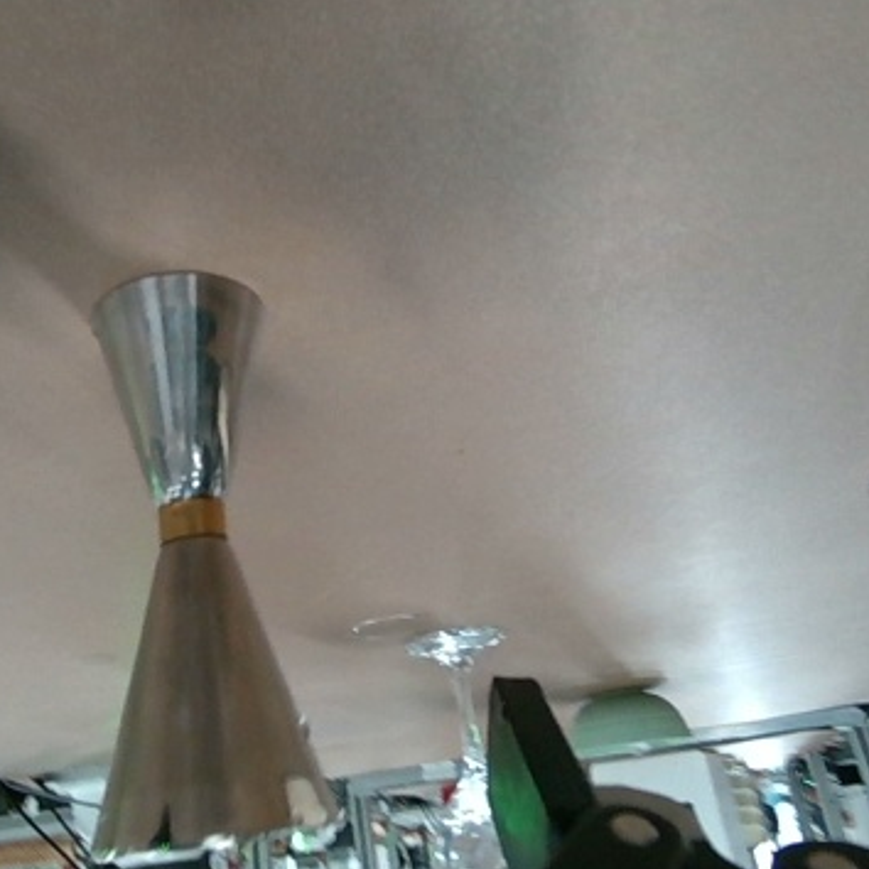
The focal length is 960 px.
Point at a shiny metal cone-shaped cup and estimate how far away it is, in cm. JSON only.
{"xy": [214, 762], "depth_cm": 17.0}
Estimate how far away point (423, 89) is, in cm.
16.7
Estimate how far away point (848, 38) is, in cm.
16.6
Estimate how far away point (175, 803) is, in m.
0.165
